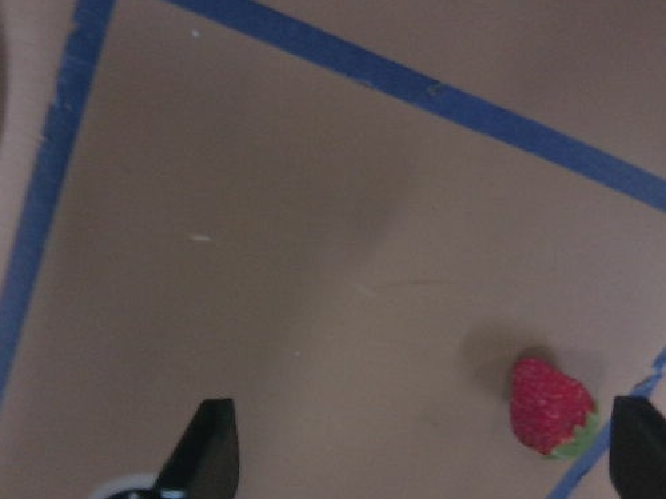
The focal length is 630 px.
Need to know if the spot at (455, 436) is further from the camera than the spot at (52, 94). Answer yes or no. yes
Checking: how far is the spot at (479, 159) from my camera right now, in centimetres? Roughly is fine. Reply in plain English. The depth is 20 centimeters.
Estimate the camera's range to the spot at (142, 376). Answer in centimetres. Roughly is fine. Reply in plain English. Around 24 centimeters.
